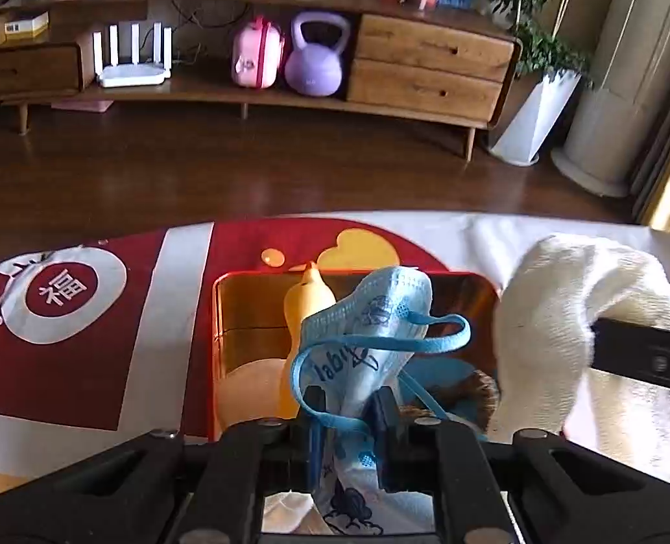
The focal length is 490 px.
Which is more close to camera, the spot at pixel x=55, y=325 or the spot at pixel x=202, y=20?
Answer:
spot at pixel x=55, y=325
How far back from the lens is the spot at pixel x=28, y=60? Use mm. Digits only.
Answer:
1184
How far into the scene is the spot at pixel x=203, y=345, counting from the camera? Use mm. Digits only.
Answer:
313
